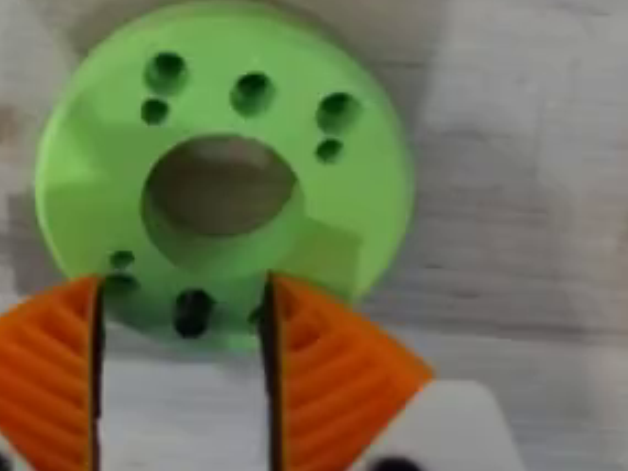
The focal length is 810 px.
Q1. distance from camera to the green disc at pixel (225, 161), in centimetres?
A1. 20.6 centimetres.

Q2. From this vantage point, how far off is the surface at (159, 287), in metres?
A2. 0.209 metres or so.

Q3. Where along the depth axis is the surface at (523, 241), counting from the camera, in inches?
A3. Roughly 9.0 inches from the viewpoint.

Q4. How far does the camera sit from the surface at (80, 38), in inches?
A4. About 7.4 inches from the camera.

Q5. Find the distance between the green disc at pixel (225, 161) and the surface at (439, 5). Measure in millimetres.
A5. I get 62 millimetres.

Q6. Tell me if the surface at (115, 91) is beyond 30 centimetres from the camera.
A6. no

